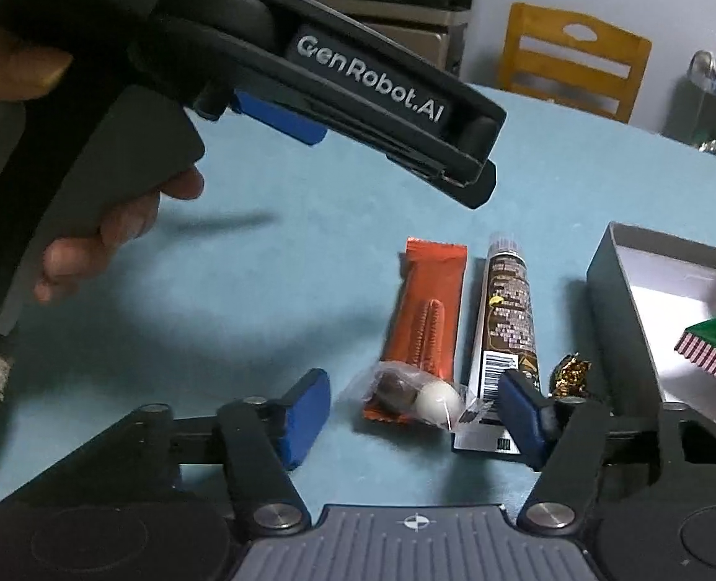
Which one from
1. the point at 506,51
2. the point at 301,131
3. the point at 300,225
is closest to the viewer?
the point at 301,131

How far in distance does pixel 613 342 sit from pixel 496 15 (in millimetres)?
1358

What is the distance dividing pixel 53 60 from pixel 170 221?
0.613 ft

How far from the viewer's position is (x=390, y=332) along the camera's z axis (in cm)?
20.3

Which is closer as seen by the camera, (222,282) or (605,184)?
(222,282)

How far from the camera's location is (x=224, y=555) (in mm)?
50

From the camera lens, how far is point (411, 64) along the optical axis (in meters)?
0.09

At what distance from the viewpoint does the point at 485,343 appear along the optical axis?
0.18 metres

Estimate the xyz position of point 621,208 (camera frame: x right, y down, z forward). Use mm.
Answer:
(210, -65, 322)

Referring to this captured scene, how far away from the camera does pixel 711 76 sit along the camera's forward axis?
0.86 meters

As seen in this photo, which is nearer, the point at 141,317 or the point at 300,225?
the point at 141,317

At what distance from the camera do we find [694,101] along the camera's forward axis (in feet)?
3.49

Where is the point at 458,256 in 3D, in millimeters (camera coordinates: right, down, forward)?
(52, -18, 235)

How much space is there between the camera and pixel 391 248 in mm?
255

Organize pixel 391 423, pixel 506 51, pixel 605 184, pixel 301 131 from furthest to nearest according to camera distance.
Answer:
pixel 506 51 > pixel 605 184 > pixel 301 131 > pixel 391 423

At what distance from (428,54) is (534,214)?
35.18 inches

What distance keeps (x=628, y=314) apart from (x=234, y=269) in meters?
0.19

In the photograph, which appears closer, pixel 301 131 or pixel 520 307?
pixel 520 307

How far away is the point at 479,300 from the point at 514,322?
3.8 cm

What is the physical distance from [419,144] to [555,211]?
238mm

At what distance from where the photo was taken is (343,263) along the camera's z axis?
24.3 centimetres

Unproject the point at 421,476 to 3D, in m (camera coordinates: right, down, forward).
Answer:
(0.020, 0.064, 0.148)

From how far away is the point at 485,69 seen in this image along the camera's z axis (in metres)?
1.30
